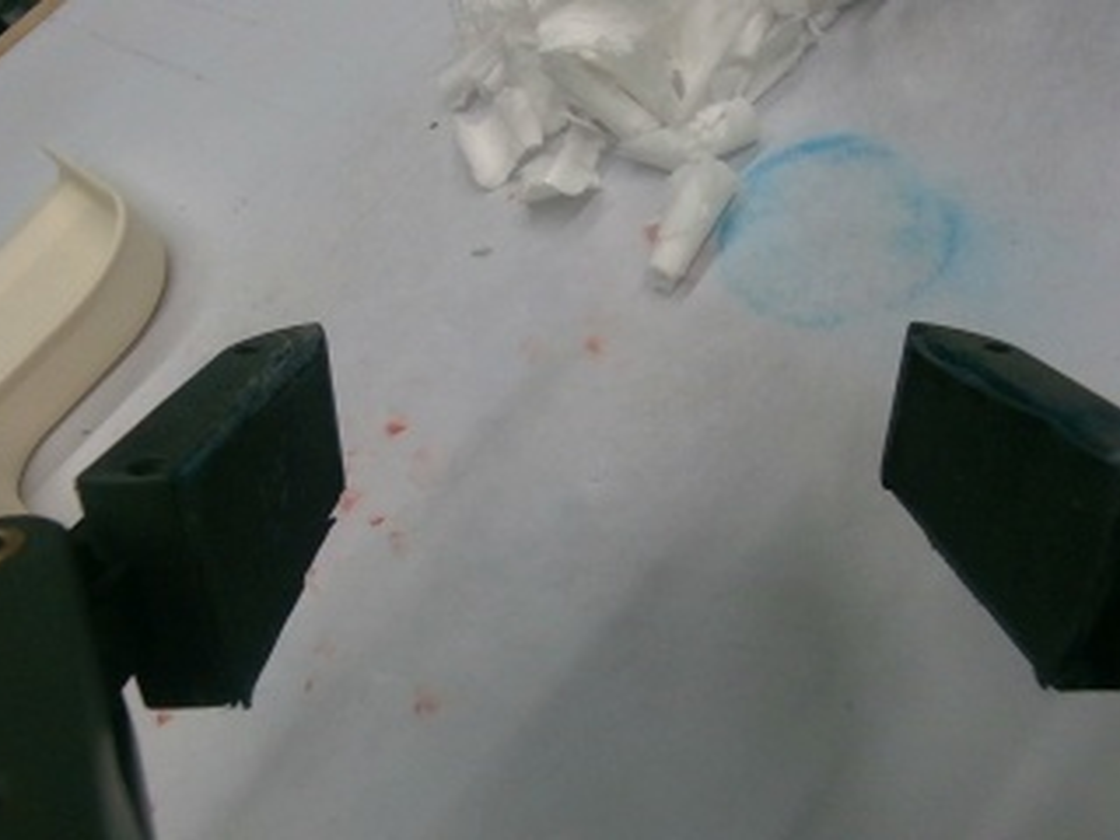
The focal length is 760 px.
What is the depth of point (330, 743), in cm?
13.0
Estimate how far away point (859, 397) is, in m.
0.131
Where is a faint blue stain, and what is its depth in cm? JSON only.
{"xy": [838, 229], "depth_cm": 14.9}
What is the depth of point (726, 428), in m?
0.136
